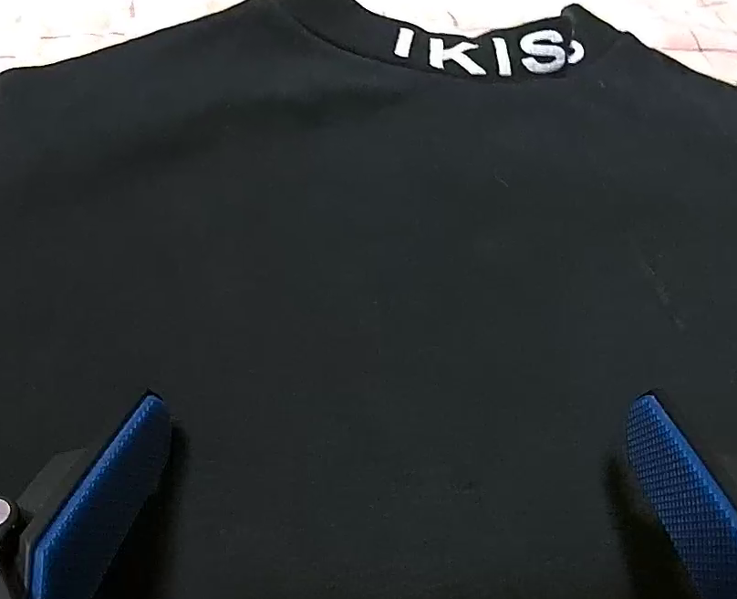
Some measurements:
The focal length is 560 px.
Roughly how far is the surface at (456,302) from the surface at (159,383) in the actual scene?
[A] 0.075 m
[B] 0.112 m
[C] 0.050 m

A

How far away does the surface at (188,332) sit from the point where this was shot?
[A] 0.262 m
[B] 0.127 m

B

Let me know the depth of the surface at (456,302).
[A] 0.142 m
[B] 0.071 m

A

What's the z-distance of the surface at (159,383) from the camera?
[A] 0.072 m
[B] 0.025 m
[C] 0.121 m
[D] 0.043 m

C

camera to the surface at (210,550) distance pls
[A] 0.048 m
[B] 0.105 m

B

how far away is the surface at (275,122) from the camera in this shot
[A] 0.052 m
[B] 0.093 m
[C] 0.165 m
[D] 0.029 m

C

